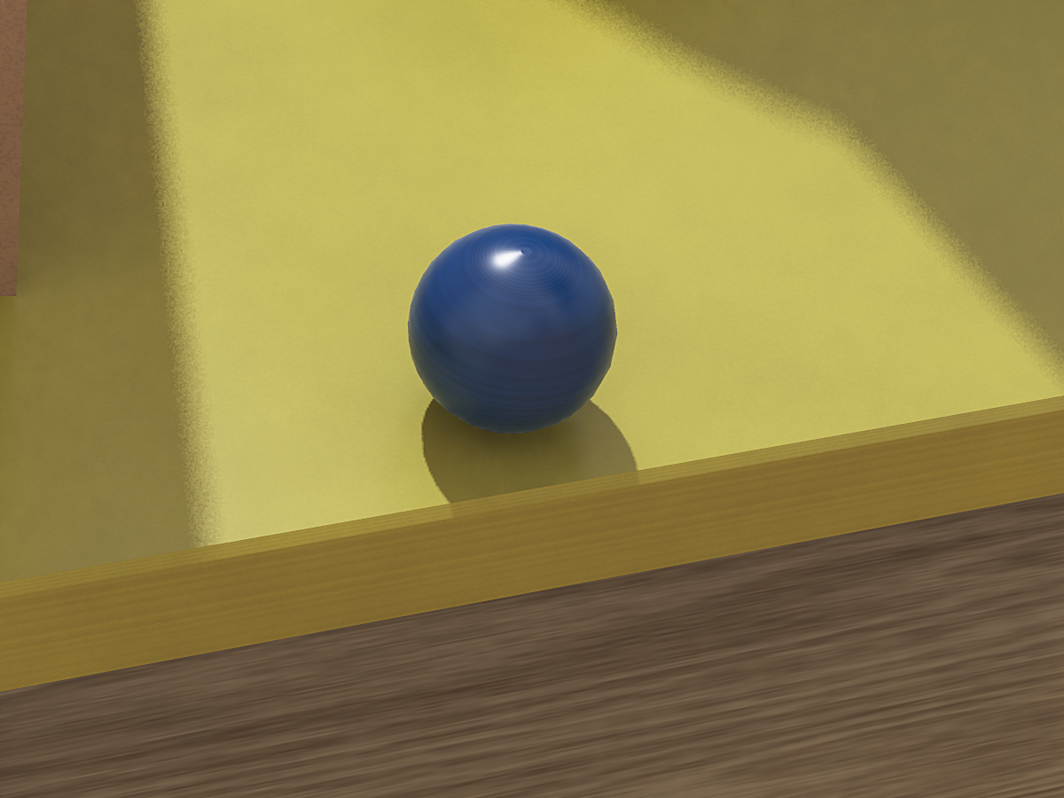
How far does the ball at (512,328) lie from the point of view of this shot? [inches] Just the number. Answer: 24.4
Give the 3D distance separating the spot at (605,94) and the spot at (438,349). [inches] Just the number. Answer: 4.7
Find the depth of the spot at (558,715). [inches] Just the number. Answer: 72.0
